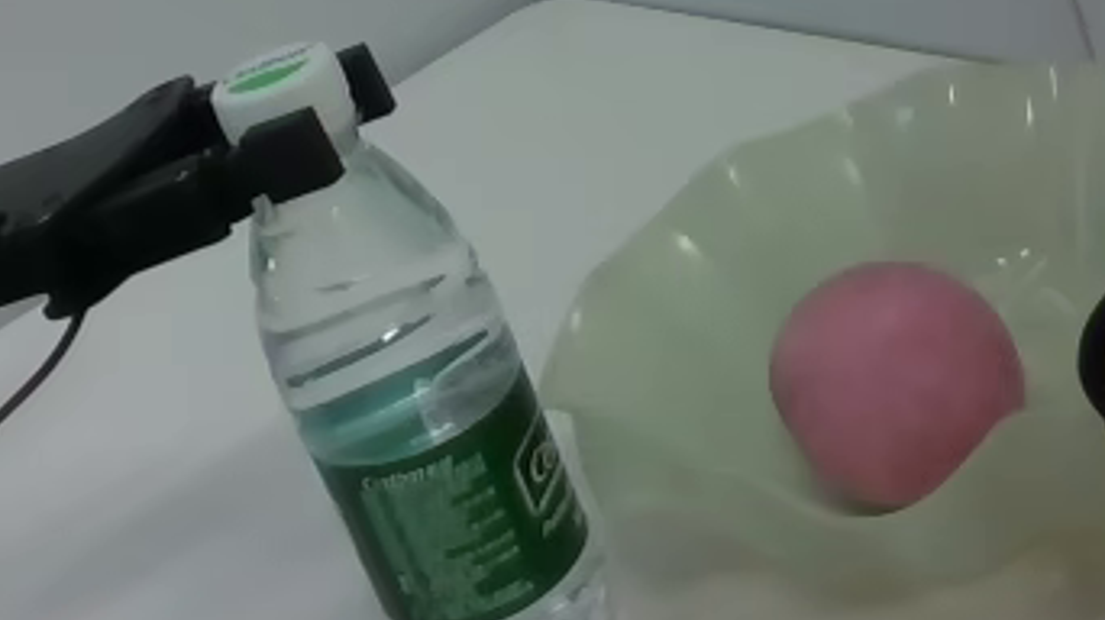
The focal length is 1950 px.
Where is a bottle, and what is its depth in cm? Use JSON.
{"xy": [399, 366], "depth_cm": 48.1}
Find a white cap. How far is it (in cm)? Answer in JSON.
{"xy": [282, 82], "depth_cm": 47.3}
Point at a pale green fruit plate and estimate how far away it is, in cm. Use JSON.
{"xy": [1016, 179], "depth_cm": 59.8}
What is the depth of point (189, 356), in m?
0.812
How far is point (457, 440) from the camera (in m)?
0.484
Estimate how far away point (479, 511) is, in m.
0.489
